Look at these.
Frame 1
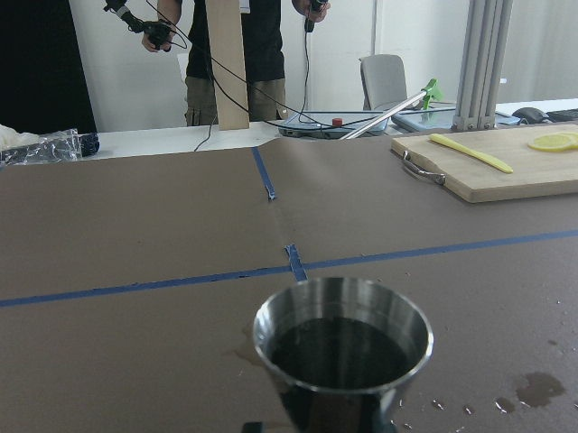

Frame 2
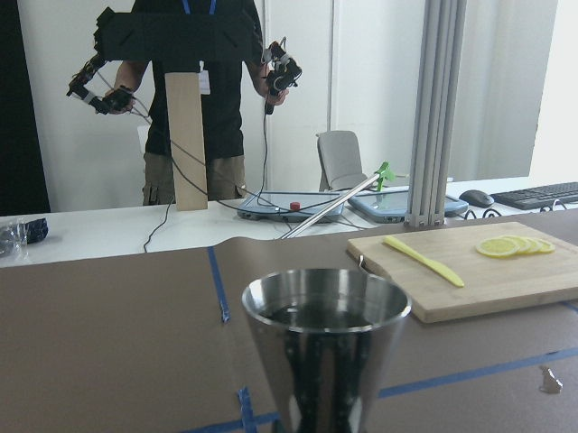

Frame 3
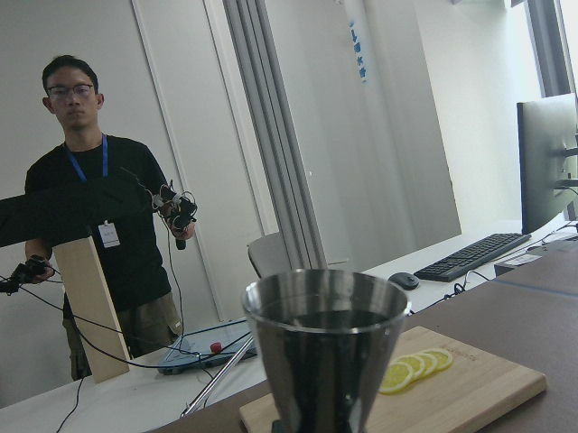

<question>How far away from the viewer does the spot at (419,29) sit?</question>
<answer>about 91.6 inches</answer>
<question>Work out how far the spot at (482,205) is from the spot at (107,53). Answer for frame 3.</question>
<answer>about 91.9 inches</answer>
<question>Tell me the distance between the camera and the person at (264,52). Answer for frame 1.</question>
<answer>about 62.3 inches</answer>
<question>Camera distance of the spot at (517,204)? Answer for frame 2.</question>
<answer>about 49.3 inches</answer>
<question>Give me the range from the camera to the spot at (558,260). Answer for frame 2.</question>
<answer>about 23.1 inches</answer>
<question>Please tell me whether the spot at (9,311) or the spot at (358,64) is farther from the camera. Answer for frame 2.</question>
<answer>the spot at (358,64)</answer>
